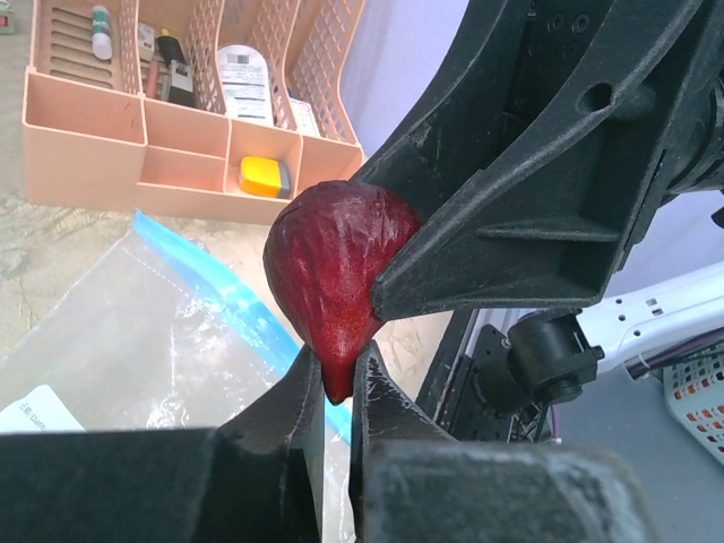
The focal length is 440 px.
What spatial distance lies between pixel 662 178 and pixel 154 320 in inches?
14.78

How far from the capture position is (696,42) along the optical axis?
112mm

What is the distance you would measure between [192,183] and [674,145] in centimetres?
43.0

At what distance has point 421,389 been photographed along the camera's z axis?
492 millimetres

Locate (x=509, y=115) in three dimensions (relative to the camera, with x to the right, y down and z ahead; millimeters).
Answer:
(53, -60, 164)

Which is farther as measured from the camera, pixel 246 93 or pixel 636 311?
pixel 246 93

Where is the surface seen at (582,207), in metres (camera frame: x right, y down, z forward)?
(0.069, -0.022, 0.141)

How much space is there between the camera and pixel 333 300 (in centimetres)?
11.7

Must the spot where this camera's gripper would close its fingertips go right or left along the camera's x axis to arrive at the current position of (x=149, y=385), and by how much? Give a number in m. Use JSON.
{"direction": "left", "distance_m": 0.166}

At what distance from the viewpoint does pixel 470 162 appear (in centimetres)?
16.6

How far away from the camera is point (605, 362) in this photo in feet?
1.348

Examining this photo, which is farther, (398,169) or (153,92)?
(153,92)

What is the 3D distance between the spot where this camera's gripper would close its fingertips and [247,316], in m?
0.299

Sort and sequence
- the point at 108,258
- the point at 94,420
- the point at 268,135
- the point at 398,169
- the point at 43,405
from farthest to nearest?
the point at 268,135
the point at 108,258
the point at 94,420
the point at 43,405
the point at 398,169

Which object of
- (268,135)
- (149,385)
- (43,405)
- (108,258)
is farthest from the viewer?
(268,135)

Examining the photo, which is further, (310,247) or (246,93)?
(246,93)

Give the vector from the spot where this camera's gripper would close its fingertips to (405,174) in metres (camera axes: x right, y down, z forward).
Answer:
(0.021, -0.060, 0.007)

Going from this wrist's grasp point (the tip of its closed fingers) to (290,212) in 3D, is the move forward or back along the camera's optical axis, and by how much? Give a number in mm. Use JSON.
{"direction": "back", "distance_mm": 23}

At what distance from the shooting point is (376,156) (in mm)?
154

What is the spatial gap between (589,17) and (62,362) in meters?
0.382

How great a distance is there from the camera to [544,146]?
0.115m

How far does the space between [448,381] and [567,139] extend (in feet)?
1.441

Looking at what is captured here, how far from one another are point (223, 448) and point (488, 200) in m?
0.098

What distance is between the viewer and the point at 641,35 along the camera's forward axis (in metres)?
0.111

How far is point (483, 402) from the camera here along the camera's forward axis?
0.510 meters

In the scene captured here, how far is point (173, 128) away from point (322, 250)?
1.266ft

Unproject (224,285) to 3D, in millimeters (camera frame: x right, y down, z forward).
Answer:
(-138, 10, 423)
